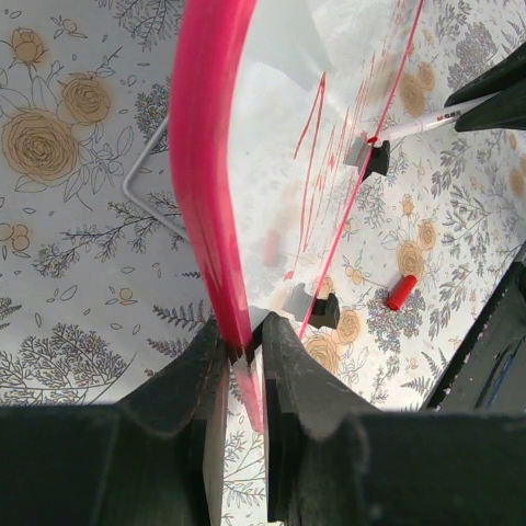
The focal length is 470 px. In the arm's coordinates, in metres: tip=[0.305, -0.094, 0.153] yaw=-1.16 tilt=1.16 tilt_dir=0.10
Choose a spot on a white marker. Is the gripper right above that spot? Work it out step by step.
White marker: pixel (447, 115)
Going straight down, the gripper lands at: (106, 339)
Gap right in the image ≈ 0.169 m
Gap up in the image ≈ 0.141 m
Image right, in the arm's axes = (cos(yaw), sin(yaw)) = (cos(-1.16), sin(-1.16)) = (0.399, -0.917)
Image up, in the arm's axes = (-sin(yaw), cos(yaw)) = (0.917, 0.399)
Move = gap right × image right + gap up × image up = 0.169 × (0.399, -0.917) + 0.141 × (0.917, 0.399) = (0.197, -0.099) m
New position = tip + move = (0.305, -0.094) + (0.197, -0.099) = (0.502, -0.193) m
Distance to move = √(0.197² + (-0.099)²) = 0.220 m
Lined up (within 0.02 m)? 0.220 ≥ 0.02, so no
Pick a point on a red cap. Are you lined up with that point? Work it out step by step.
Red cap: pixel (401, 290)
Going straight down, the gripper lands at: (106, 339)
Gap right in the image ≈ 0.258 m
Gap up in the image ≈ 0.049 m
Image right, in the arm's axes = (cos(yaw), sin(yaw)) = (cos(-1.16), sin(-1.16)) = (0.399, -0.917)
Image up, in the arm's axes = (-sin(yaw), cos(yaw)) = (0.917, 0.399)
Move = gap right × image right + gap up × image up = 0.258 × (0.399, -0.917) + 0.049 × (0.917, 0.399) = (0.148, -0.217) m
New position = tip + move = (0.305, -0.094) + (0.148, -0.217) = (0.453, -0.311) m
Distance to move = √(0.148² + (-0.217)²) = 0.263 m
Lined up (within 0.02 m)? 0.263 ≥ 0.02, so no
